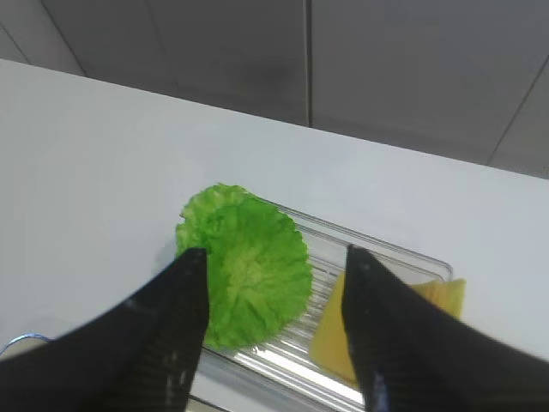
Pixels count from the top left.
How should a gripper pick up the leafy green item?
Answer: Close on it gently so the leaf isn't crushed or torn.
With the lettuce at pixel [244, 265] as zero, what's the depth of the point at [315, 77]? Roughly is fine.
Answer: 484 millimetres.
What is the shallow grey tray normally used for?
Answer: It is used for holding or carrying items together.
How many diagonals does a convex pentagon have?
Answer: A convex pentagon has five diagonals.
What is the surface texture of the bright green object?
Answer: Wrinkled with ruffled edges
